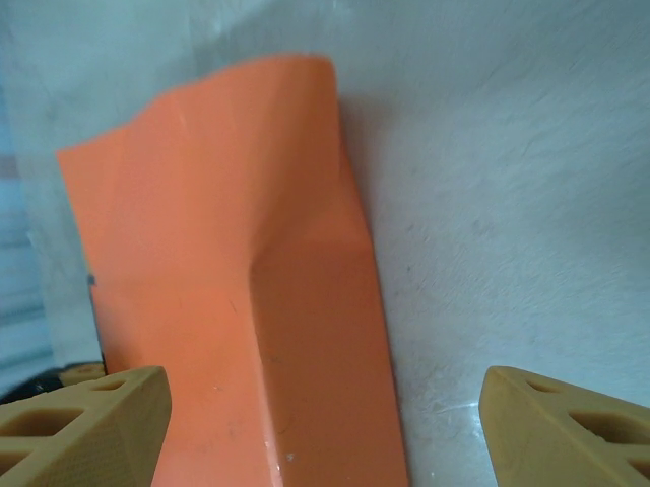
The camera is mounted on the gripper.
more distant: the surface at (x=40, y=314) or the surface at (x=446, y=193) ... The surface at (x=40, y=314)
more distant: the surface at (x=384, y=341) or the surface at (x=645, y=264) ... The surface at (x=384, y=341)
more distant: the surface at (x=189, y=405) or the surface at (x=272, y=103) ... The surface at (x=189, y=405)
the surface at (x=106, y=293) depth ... 8 inches
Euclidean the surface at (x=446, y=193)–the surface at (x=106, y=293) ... 7 inches
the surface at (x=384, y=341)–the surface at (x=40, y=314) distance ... 25 inches
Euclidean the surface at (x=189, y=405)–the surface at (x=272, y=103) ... 5 inches
